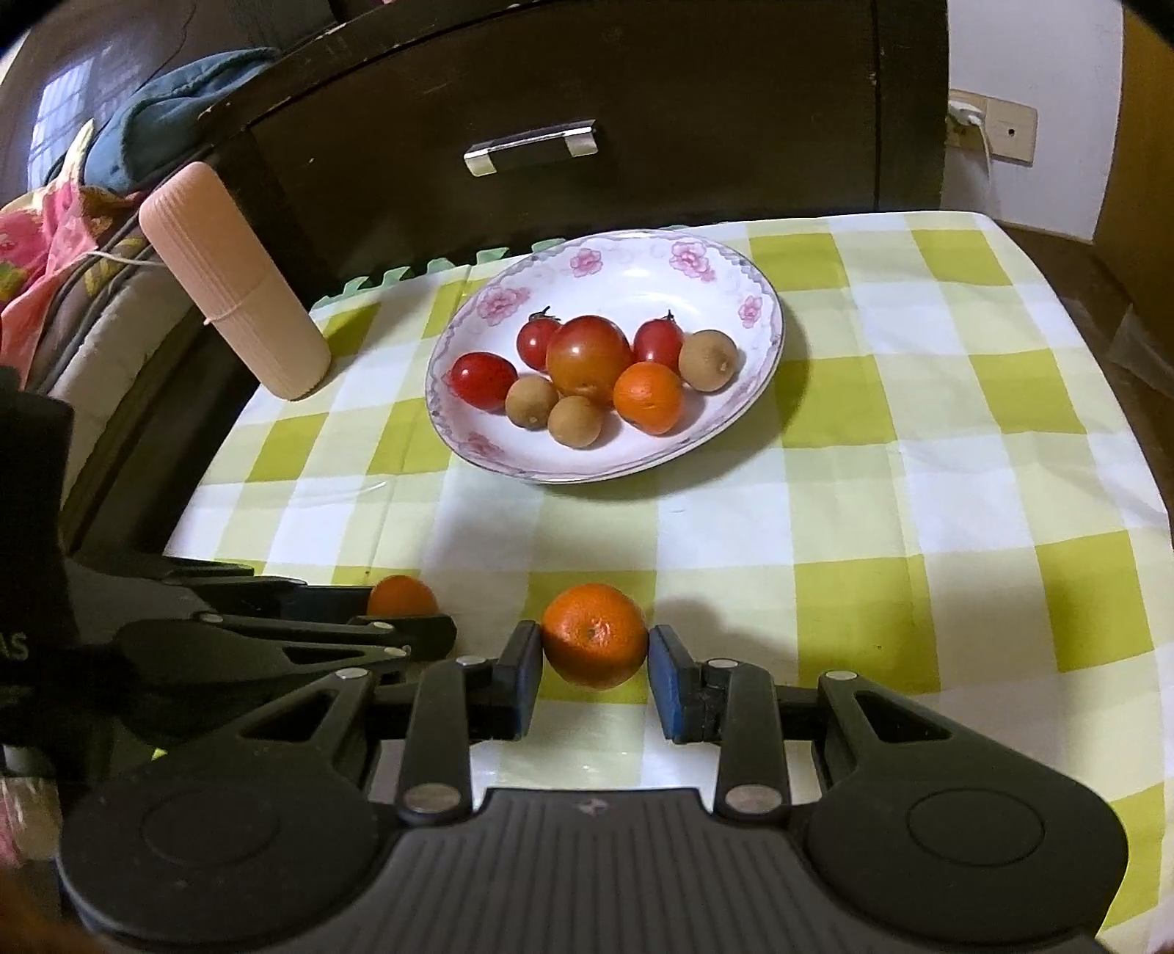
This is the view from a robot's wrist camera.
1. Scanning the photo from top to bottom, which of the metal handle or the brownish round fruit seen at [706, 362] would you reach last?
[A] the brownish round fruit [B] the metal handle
A
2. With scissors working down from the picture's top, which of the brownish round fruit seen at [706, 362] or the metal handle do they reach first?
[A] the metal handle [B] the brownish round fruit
A
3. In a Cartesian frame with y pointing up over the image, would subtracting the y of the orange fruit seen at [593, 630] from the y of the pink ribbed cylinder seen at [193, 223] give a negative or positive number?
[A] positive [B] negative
A
